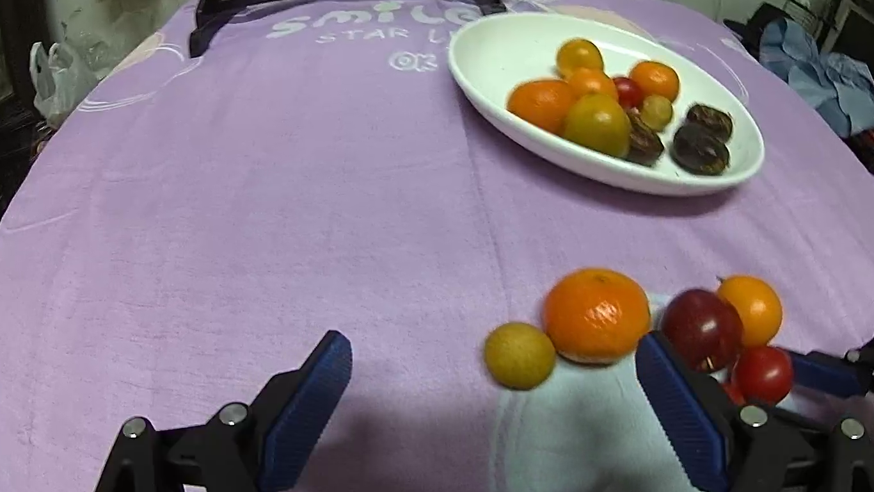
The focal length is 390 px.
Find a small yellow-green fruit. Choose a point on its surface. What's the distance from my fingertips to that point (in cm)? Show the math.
Where the fingertips would meet: at (491, 329), depth ≈ 13.1 cm
Small yellow-green fruit: at (519, 354), depth ≈ 13.3 cm
Ahead = object depth - fingertip depth = 13.3 - 13.1 = 0.2 cm
Right of the fingertips ≈ 1.0 cm
Down from the fingertips ≈ 1.0 cm
Total distance = √(ahead² + right² + down²) = √(0.2² + 1.0² + 1.0²) = 1.4 cm
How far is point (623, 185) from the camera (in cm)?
20.4
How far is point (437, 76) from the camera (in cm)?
28.4
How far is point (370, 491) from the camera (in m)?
0.11
